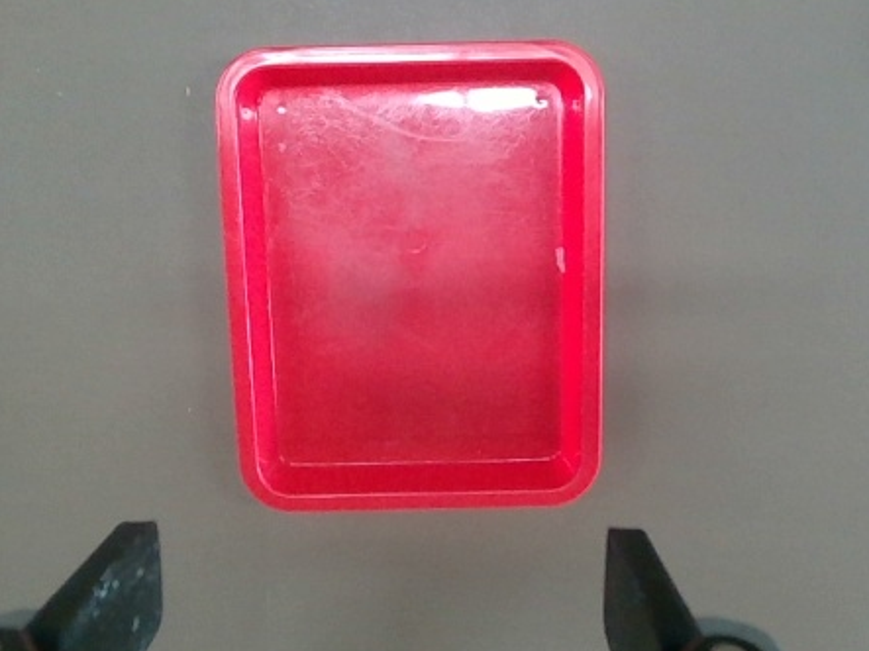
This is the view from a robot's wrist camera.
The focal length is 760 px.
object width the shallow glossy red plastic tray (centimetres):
26.6
